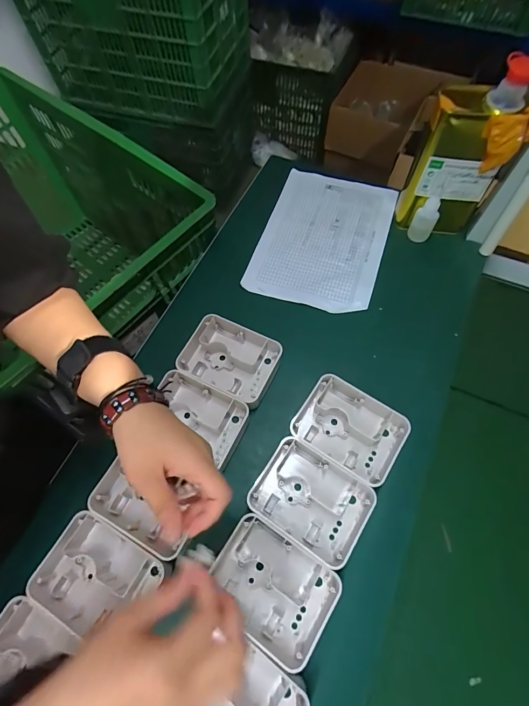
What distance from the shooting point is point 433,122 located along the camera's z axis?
1.501ft

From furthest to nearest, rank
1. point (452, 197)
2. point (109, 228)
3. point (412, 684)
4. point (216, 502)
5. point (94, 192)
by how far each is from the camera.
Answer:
point (109, 228) → point (94, 192) → point (452, 197) → point (412, 684) → point (216, 502)

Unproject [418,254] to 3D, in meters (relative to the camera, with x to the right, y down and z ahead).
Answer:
(0.253, -0.162, 0.581)

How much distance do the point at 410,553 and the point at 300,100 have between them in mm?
1631

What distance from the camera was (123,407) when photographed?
0.273 metres

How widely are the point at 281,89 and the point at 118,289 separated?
4.552ft

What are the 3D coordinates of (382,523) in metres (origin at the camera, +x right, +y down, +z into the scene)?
(0.148, 0.215, 0.445)

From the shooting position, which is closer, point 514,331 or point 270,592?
point 270,592

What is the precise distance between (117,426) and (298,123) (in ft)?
5.530

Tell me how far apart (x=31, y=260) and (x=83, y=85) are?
150.4 centimetres

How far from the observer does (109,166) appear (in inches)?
29.39

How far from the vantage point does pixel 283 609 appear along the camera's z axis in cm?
39.0

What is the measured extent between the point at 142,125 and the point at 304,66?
0.697 m

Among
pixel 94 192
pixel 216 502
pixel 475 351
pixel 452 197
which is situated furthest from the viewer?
pixel 94 192

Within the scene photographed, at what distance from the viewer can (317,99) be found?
137.6 centimetres

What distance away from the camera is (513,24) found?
1.015m

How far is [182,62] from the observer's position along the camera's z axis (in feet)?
3.508

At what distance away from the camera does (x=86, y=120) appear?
662mm

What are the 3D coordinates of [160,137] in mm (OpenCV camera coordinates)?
(-402, -834, 1368)

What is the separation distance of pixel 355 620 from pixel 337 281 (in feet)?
1.508

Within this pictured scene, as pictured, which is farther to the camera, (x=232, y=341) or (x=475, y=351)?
(x=475, y=351)

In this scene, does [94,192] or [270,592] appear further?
[94,192]

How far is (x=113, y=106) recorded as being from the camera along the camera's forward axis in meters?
1.331
